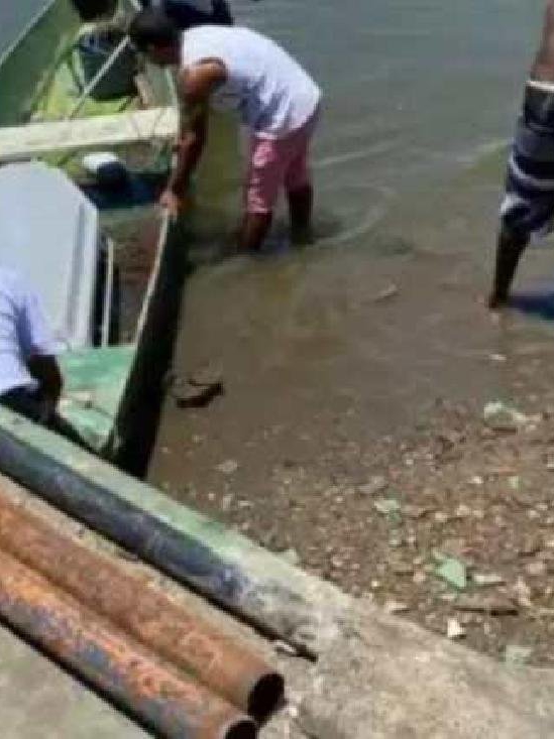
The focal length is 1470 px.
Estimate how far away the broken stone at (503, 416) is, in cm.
679.7
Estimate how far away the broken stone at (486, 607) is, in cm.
542.2
